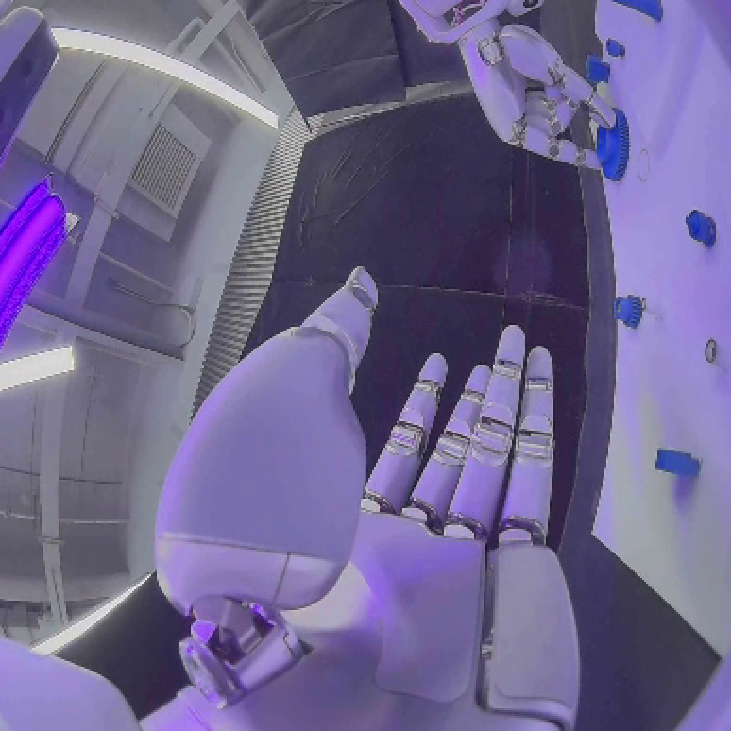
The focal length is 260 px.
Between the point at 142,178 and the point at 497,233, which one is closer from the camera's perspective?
the point at 497,233

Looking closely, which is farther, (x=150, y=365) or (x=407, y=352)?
(x=150, y=365)

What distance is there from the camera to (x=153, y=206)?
1.33m

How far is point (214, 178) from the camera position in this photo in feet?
5.32

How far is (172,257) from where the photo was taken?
5.137 feet

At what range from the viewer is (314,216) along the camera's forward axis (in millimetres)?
1098

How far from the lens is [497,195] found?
2.348ft

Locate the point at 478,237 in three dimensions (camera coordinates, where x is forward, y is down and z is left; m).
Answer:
(0.730, -0.325, -0.363)

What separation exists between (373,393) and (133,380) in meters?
1.81

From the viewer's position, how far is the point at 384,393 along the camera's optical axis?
2.560 ft

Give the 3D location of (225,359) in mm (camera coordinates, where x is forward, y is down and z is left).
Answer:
(1277, -25, 772)

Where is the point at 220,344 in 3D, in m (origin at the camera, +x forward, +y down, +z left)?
(1.330, -0.097, 0.845)

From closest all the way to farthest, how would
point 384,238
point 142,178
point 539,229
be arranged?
point 539,229
point 384,238
point 142,178

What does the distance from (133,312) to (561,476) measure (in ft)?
7.40

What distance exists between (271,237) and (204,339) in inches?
26.60

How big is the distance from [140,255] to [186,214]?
0.45 metres

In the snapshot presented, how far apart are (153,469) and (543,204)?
2.38 metres

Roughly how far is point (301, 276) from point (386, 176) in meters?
0.50

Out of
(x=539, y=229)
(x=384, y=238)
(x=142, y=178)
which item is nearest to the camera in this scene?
(x=539, y=229)

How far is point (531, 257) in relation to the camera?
25.16 inches

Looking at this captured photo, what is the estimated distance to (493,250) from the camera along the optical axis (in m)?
0.70

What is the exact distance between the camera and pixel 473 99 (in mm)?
813

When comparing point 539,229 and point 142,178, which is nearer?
point 539,229
